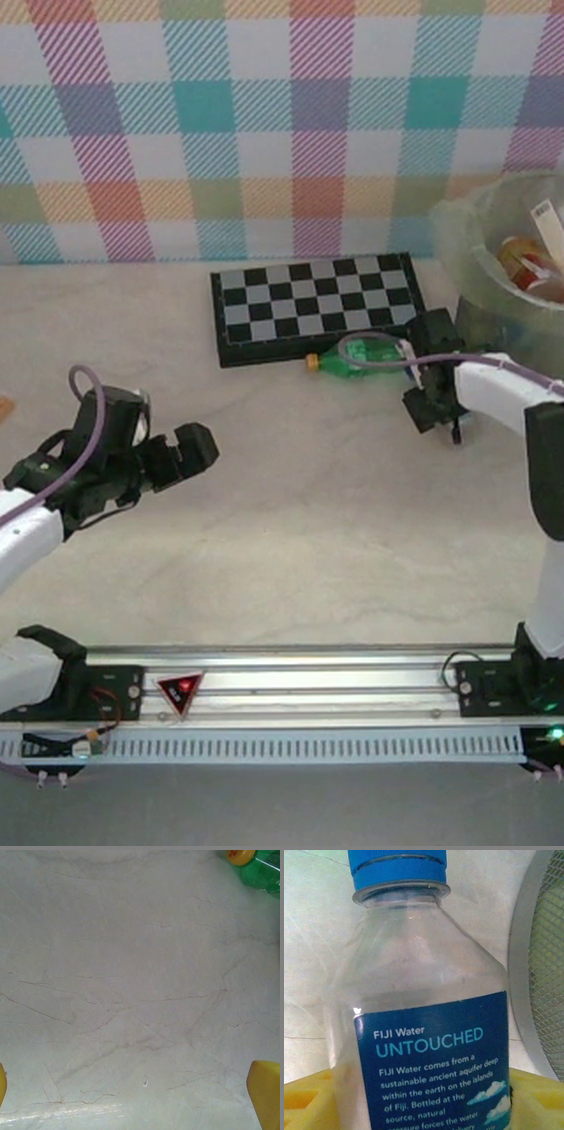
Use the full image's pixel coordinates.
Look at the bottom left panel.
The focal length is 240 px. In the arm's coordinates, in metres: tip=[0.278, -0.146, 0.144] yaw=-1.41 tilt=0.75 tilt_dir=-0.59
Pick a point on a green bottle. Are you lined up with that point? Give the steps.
Green bottle: at (278, 866)
Going straight down, the gripper lands at: (44, 1035)
Error right in the picture ≈ 0.256 m
Error up in the picture ≈ 0.190 m
Picture right, in the arm's axes = (cos(yaw), sin(yaw)) = (cos(-1.41), sin(-1.41)) = (0.160, -0.987)
Picture up, in the arm's axes = (-sin(yaw), cos(yaw)) = (0.987, 0.160)
Move = error right × picture right + error up × picture up = 0.256 × (0.160, -0.987) + 0.190 × (0.987, 0.160) = (0.228, -0.222) m
Goal = tip + move = (0.278, -0.146) + (0.228, -0.222) = (0.506, -0.368) m
Length of the move = √(0.228² + (-0.222)²) = 0.318 m
Lined up (within 0.02 m)? 0.318 ≥ 0.02, so no
